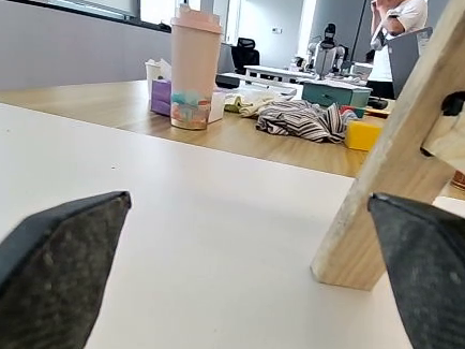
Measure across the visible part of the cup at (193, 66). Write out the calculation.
Actual span ≈ 7.6 cm
Edges: (171, 66), (217, 67)
Apparent span = √((217 - 171)² + (67 - 66)²) = 46 px
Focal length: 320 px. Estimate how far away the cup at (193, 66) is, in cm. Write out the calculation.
Depth = focal length × actual span / apparent span = 320 × 7.6 / 46 = 52.9 cm
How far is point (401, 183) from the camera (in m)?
0.158
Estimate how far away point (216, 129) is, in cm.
58.3
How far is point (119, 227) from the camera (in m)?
0.090
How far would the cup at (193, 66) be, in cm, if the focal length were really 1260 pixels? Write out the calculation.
Depth = focal length × actual span / apparent span = 1260 × 7.6 / 46 = 208.2 cm
